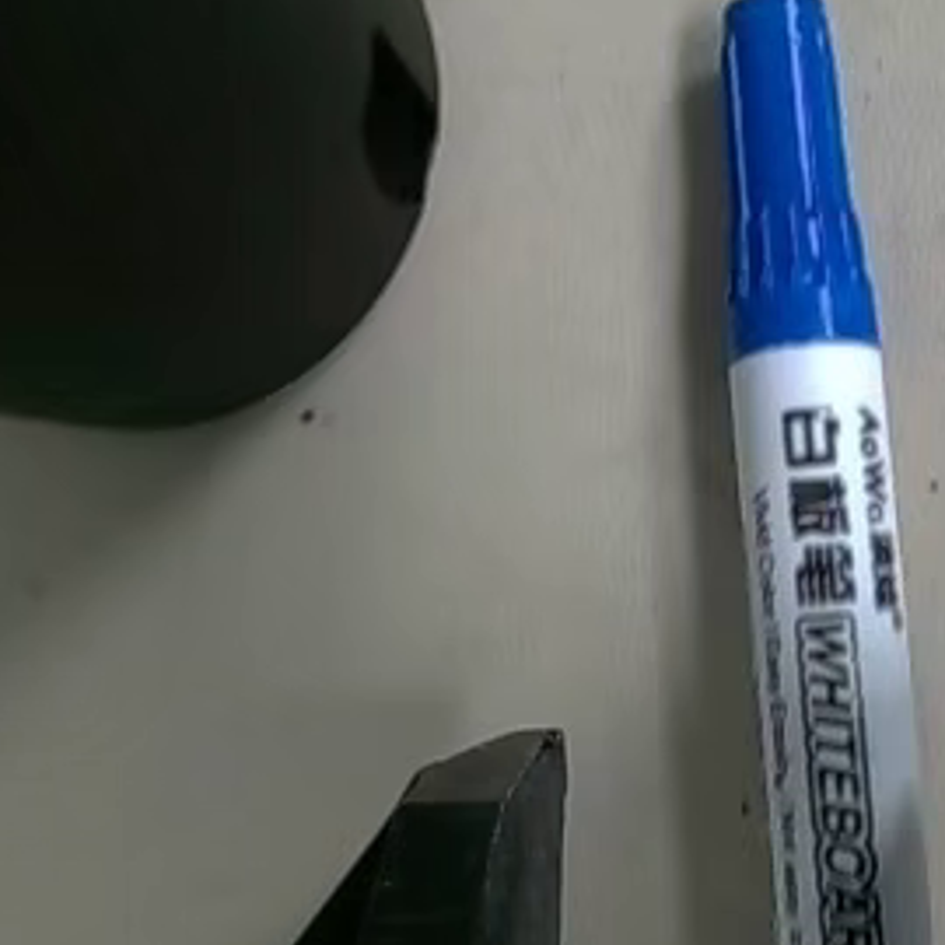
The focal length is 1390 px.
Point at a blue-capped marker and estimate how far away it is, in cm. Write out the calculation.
Pixel: (827, 715)
Edge pixels: (762, 723), (915, 710)
Size in pixels = √((915 − 762)² + (723 − 710)²) = 154 px
Physical size ≈ 1.3 cm
Depth = focal length × physical size / size in pixels = 1390 × 1.3 / 154 = 11.7 cm
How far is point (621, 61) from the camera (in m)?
0.14
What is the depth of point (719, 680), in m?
0.13
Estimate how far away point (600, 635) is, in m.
0.14
